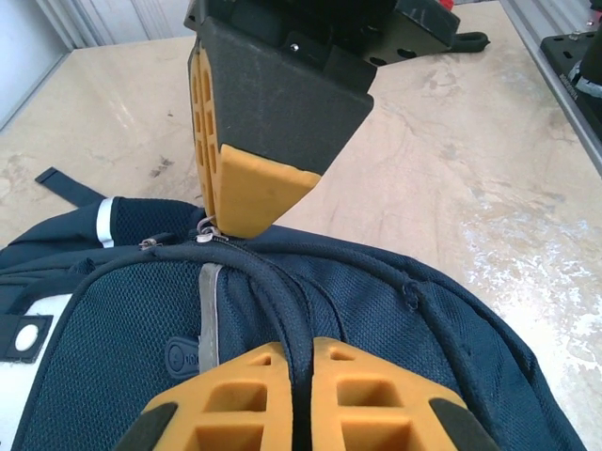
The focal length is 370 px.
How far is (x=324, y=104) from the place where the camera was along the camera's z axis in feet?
0.354

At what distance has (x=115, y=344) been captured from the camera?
0.378 feet

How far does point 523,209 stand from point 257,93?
0.296m

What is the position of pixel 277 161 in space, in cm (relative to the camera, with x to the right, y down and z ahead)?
(-0.6, -2.0, 11.2)

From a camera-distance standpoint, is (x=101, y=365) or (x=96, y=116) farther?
(x=96, y=116)

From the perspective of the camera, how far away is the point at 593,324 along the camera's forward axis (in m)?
0.251

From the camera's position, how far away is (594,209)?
30.3 centimetres

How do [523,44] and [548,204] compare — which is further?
[523,44]

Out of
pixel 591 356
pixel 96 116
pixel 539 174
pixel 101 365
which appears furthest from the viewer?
pixel 96 116

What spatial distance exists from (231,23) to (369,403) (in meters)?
0.096

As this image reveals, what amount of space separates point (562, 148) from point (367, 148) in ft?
0.603

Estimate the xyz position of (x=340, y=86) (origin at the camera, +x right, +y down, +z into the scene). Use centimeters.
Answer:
(1.3, -4.0, 10.6)

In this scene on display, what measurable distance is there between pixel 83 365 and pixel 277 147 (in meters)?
0.090

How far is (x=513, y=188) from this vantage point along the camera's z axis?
1.079 feet

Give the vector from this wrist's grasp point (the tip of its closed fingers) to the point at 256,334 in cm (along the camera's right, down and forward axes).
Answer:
(-1.4, -0.3, 1.2)

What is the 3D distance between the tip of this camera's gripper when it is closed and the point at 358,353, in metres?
0.018

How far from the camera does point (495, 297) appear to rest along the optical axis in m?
0.272

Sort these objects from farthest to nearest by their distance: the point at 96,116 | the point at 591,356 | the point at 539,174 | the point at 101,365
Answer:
the point at 96,116 → the point at 539,174 → the point at 591,356 → the point at 101,365

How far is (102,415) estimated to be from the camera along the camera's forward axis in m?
0.109

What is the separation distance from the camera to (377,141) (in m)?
0.390

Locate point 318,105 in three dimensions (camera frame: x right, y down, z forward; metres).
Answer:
(0.006, -0.035, 0.107)

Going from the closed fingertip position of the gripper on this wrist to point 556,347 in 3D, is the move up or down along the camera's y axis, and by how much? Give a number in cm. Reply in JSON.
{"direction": "down", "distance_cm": 4.7}

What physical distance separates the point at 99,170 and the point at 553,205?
470mm

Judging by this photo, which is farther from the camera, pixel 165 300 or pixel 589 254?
pixel 589 254

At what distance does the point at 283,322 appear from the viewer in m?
0.087

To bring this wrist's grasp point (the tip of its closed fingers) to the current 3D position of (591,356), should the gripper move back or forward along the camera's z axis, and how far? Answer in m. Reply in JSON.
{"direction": "forward", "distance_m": 0.146}

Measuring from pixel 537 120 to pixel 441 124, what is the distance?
94 millimetres
